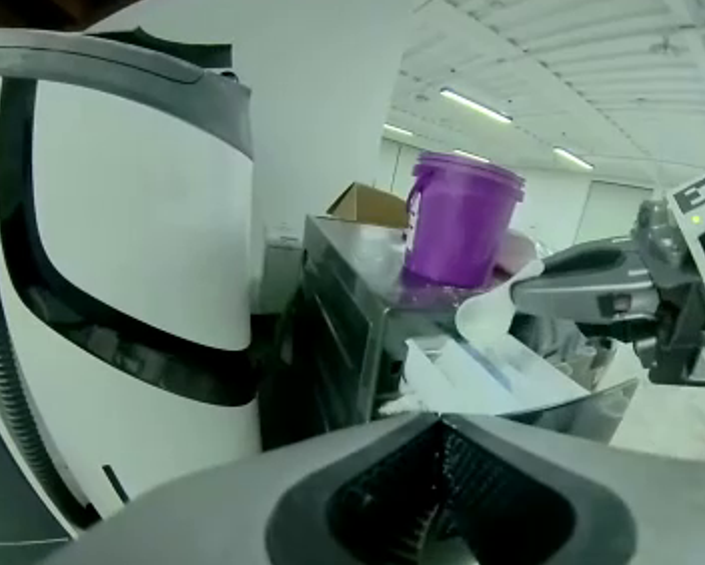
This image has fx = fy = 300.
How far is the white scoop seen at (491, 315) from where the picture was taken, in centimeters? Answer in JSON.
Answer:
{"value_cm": 22.9}
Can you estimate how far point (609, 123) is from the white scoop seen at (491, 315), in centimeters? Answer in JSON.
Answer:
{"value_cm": 459.0}
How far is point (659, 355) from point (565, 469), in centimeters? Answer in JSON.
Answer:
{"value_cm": 19.4}
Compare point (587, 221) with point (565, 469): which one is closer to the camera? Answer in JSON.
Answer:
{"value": "point (565, 469)"}
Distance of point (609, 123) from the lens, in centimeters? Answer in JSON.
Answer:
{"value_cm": 272.8}
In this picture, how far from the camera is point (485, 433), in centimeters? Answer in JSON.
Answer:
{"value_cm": 8.5}
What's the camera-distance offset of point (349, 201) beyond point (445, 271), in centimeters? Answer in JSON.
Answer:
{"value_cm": 78.9}
